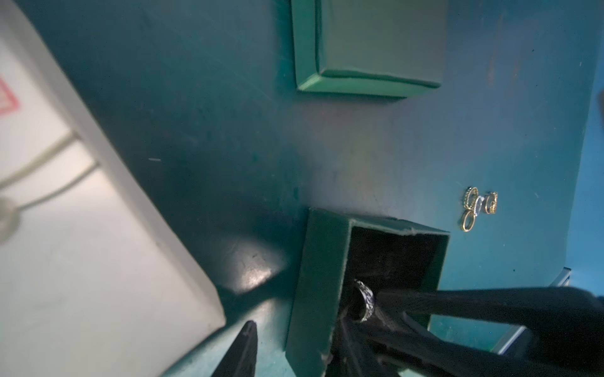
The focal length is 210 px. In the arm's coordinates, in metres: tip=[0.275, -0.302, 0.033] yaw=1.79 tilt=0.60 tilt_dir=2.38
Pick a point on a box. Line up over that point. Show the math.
Box: pixel (321, 277)
Spot straight below the gripper: (280, 296)
Error right in the picture ~ 0.014 m
Error up in the picture ~ 0.013 m
Picture right, in the arm's axes = (cos(yaw), sin(yaw)) = (cos(1.79), sin(1.79)) = (-0.217, 0.976)
Picture up, in the arm's axes = (-sin(yaw), cos(yaw)) = (-0.976, -0.217)
Move = error right * picture right + error up * picture up = 0.014 * (-0.217, 0.976) + 0.013 * (-0.976, -0.217) = (-0.016, 0.011) m
New position = tip + move = (0.275, -0.302) + (-0.016, 0.011) = (0.259, -0.291) m
Length of the move = sqrt((-0.016)**2 + 0.011**2) = 0.019 m
Lined up already (within 0.02 m)? 0.019 < 0.02, so yes
